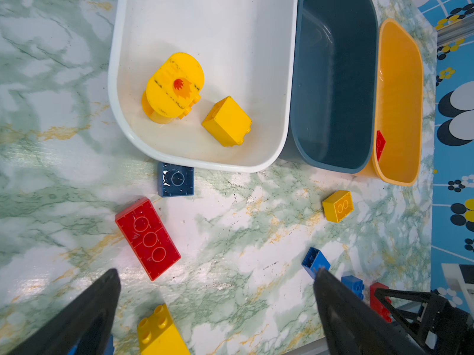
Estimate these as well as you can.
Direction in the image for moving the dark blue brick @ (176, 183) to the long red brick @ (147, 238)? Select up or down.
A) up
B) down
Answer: B)
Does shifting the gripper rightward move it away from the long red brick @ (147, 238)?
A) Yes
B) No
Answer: A)
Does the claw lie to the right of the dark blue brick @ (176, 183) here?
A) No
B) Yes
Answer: B)
